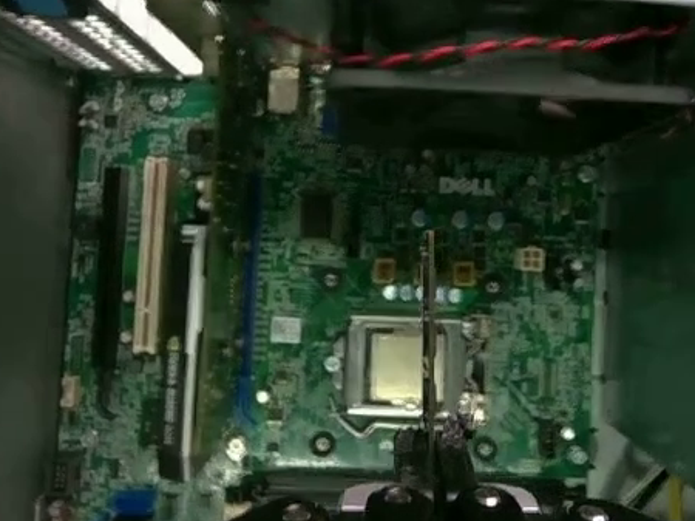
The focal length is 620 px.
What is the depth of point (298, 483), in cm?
27.5
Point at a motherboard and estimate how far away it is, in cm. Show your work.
Pixel: (244, 343)
Edge pixels: (68, 319), (592, 342)
Span in the image = √((592 - 68)² + (342 - 319)²) = 525 px
Actual span ≈ 24.4 cm
Depth = focal length × actual span / span in the image = 620 × 24.4 / 525 = 28.8 cm
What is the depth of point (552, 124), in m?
0.192
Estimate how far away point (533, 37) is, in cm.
14.6
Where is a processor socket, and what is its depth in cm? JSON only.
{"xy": [382, 382], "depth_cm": 27.9}
